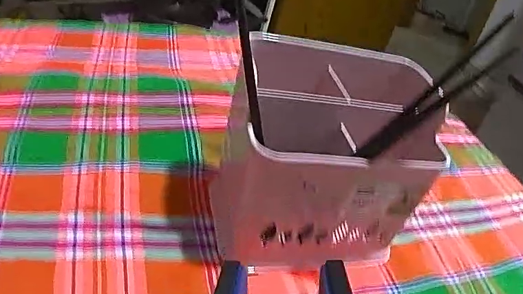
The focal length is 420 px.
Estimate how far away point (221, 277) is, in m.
0.112
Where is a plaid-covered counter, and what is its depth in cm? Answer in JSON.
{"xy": [16, 206], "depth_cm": 27.3}
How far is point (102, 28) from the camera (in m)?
0.542
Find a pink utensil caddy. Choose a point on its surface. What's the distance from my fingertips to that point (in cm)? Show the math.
Where the fingertips would meet: pixel (286, 274), depth ~ 13.1 cm
Pink utensil caddy: pixel (333, 192), depth ~ 27.2 cm
Forward = object depth - fingertip depth = 27.2 - 13.1 = 14.1 cm
Right of the fingertips ~ 3.0 cm
Down from the fingertips ~ -1.6 cm
Total distance = sqrt(forward**2 + right**2 + down**2) = sqrt(14.1**2 + 3.0**2 + (-1.6)**2) = 14.5 cm
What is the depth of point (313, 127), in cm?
28.8
